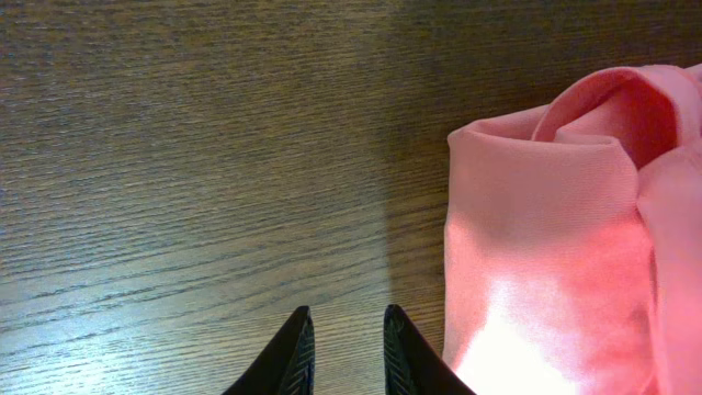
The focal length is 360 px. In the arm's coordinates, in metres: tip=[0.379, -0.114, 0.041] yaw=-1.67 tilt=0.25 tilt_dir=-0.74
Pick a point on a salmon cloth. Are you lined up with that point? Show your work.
Salmon cloth: at (574, 221)
Where the gripper would land: (330, 251)
Gap right in the picture ~ 0.066 m
Gap up in the picture ~ 0.026 m
Picture right, in the arm's axes = (cos(yaw), sin(yaw)) = (cos(-1.67), sin(-1.67)) = (-0.099, -0.995)
Picture up, in the arm's axes = (-sin(yaw), cos(yaw)) = (0.995, -0.099)
Move = gap right * picture right + gap up * picture up = 0.066 * (-0.099, -0.995) + 0.026 * (0.995, -0.099) = (0.019, -0.068) m
Target = tip + move = (0.379, -0.114) + (0.019, -0.068) = (0.398, -0.182) m
Length of the move = sqrt(0.019**2 + (-0.068)**2) = 0.071 m
Lined up (within 0.02 m)? 0.071 >= 0.02, so no
